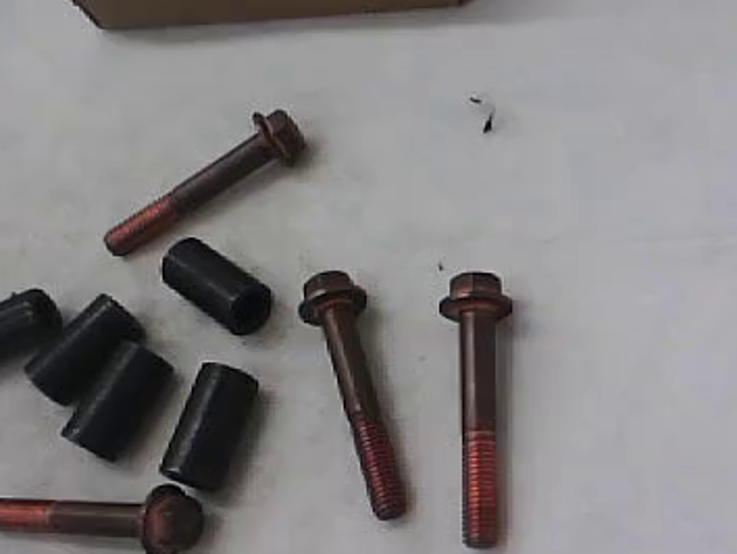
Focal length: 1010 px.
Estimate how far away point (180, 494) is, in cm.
31.9
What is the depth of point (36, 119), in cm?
45.8
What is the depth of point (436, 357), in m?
0.334
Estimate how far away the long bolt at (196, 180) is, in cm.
38.5
